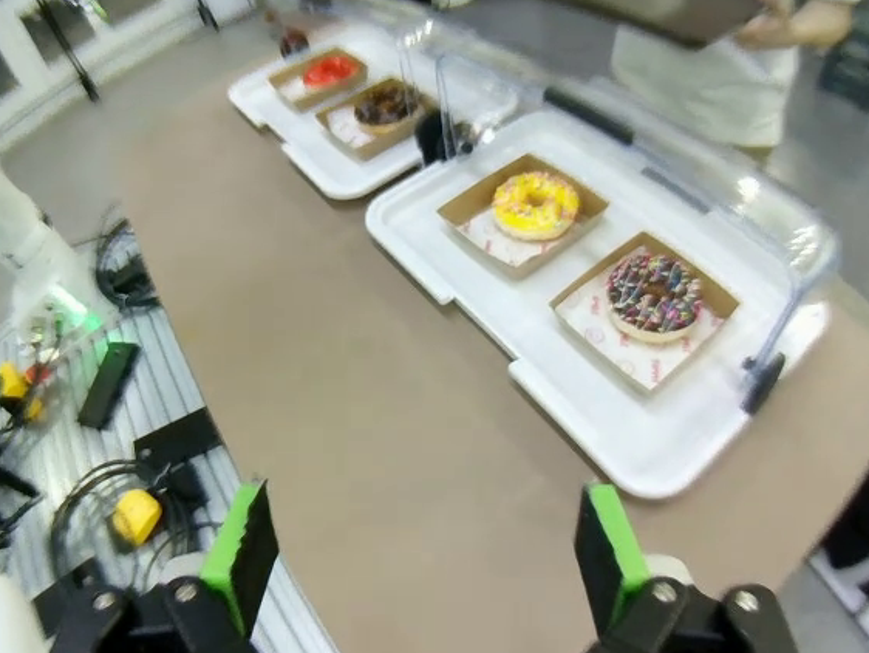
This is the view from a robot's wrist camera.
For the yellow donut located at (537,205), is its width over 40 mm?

yes

